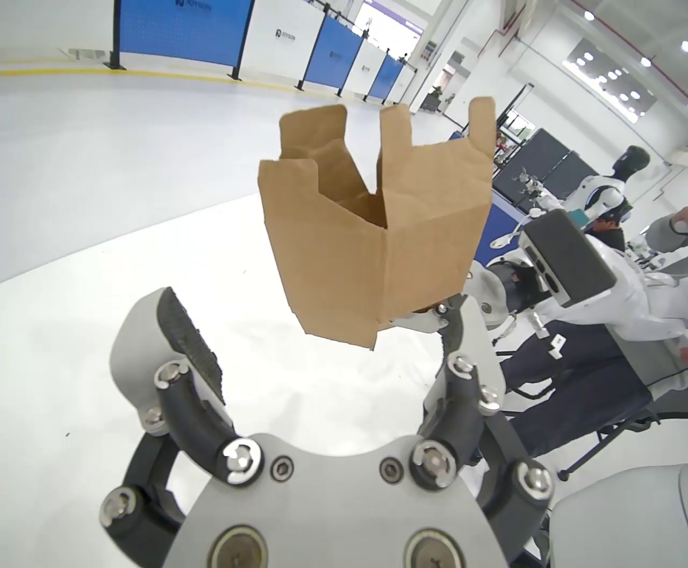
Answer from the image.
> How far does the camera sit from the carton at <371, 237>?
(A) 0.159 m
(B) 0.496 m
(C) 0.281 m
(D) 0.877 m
A
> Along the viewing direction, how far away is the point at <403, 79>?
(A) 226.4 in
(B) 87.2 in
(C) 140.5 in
A
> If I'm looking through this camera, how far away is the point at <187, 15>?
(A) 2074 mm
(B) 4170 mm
A
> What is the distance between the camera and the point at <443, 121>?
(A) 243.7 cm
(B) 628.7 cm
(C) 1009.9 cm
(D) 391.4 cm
B
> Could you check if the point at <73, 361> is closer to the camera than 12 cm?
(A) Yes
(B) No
B
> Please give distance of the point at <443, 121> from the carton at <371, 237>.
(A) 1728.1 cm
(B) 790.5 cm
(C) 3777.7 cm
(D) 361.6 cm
B
